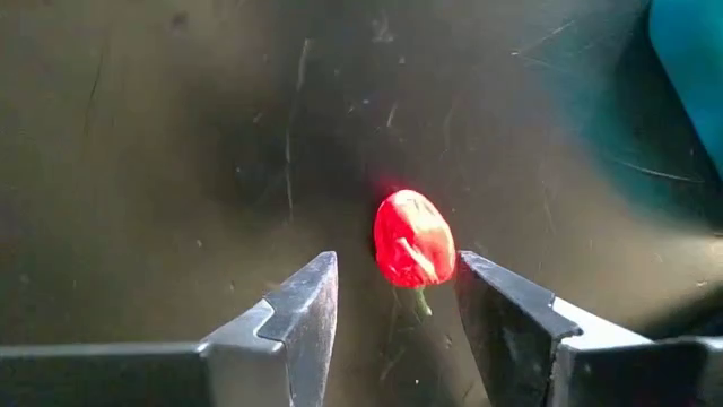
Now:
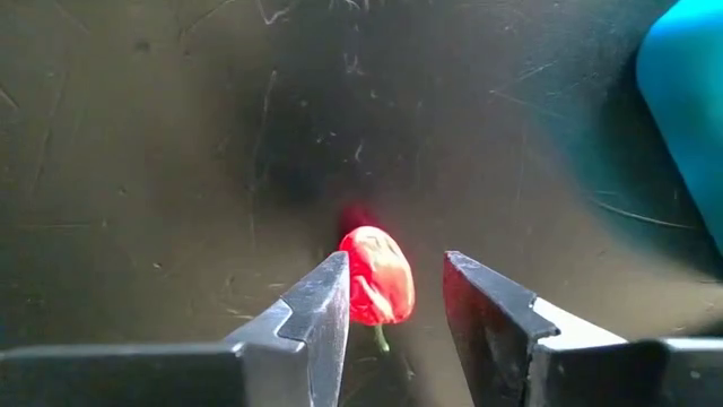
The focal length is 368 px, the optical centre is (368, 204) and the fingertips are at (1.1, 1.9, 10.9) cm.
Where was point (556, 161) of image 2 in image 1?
[577, 121]
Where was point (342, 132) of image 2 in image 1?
[374, 99]
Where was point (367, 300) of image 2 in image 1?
[411, 261]
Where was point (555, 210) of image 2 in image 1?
[577, 171]
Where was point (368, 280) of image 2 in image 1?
[410, 242]
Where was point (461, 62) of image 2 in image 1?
[484, 25]
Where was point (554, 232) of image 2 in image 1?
[576, 193]
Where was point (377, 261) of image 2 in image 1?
[417, 223]
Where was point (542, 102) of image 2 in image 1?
[562, 62]
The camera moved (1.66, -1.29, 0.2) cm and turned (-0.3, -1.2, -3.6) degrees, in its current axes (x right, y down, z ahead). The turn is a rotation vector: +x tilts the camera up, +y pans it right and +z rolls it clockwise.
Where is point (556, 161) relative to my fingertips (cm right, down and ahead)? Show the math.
In image 1: (577, 121)
Lens distortion: small
Corrected for the turn = (577, 121) rotated by (0.3, 1.2, 3.6) degrees = (593, 132)
Parallax in x = 593 - 556 = 37 px
Pixels from centre = 593 - 368 = 225 px
Depth = (focal length × move right - pixels from centre × move ahead) / parallax = (368 × 1.66 - 225 × 0.2) / 37 = (610.88 - 45) / 37 = 565.88 / 37 = 15.3 cm
Right of the camera = (x - centre x) × depth / focal length = (556 - 368) × 15.3 / 368 = 7.8 cm
Down from the camera = (y - centre y) × depth / focal length = (161 - 204) × 15.3 / 368 = -1.8 cm
From the fingertips = (right, down, depth) - fingertips = (7.8, -1.8, 15.3) - (1.1, 1.9, 10.9) = (6.7, -3.7, 4.4) cm
Between the fingers? no
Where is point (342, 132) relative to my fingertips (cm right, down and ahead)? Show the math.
In image 1: (374, 99)
Lens distortion: small
Corrected for the turn = (374, 99) rotated by (0.3, 1.2, 3.6) degrees = (388, 98)
Parallax in x = 388 - 342 = 46 px
Pixels from centre = 388 - 368 = 20 px
Depth = (focal length × move right - pixels from centre × move ahead) / parallax = (368 × 1.66 - 20 × 0.2) / 46 = (610.88 - 4) / 46 = 606.88 / 46 = 13.2 cm
Right of the camera = (x - centre x) × depth / focal length = (342 - 368) × 13.2 / 368 = -0.9 cm
Down from the camera = (y - centre y) × depth / focal length = (132 - 204) × 13.2 / 368 = -2.6 cm
From the fingertips = (right, down, depth) - fingertips = (-0.9, -2.6, 13.2) - (1.1, 1.9, 10.9) = (-2.0, -4.5, 2.3) cm
Between the fingers? no
